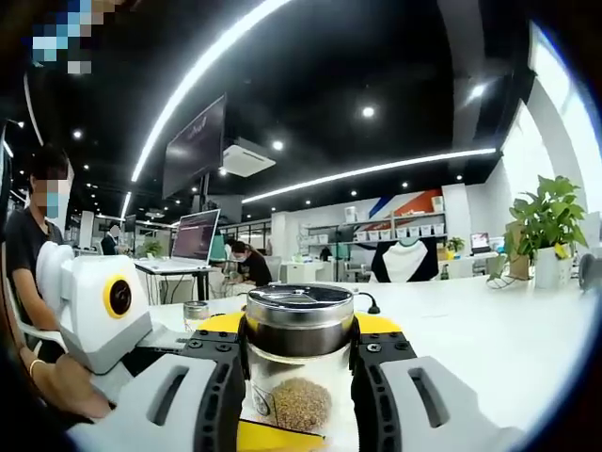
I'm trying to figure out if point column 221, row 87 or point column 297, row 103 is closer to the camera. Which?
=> point column 221, row 87
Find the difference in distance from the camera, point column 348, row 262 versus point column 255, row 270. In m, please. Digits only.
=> 2.65
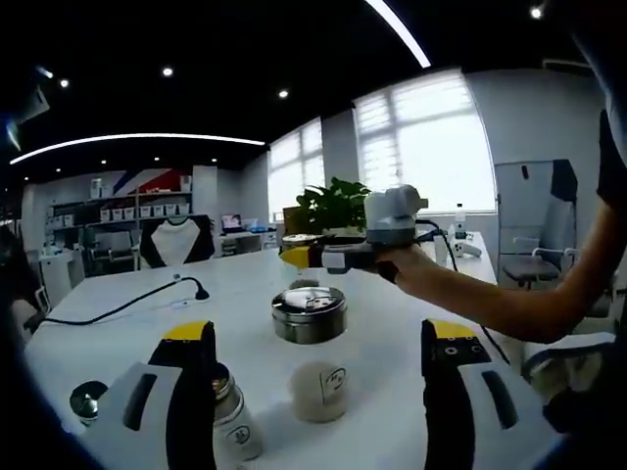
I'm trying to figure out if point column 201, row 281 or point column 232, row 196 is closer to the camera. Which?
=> point column 201, row 281
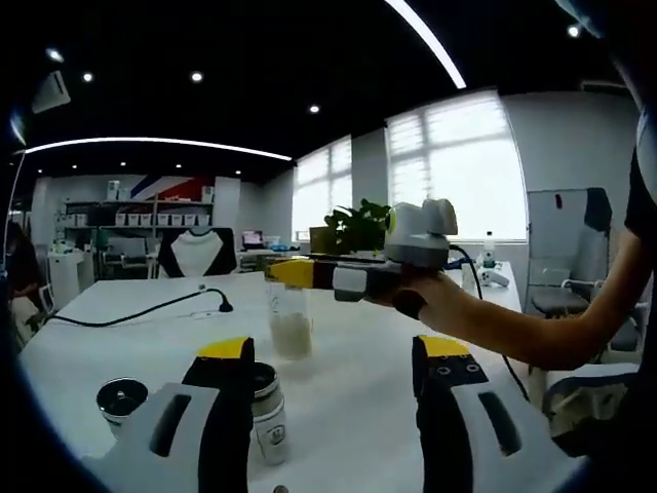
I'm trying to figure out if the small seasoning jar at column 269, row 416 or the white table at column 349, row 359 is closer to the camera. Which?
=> small seasoning jar
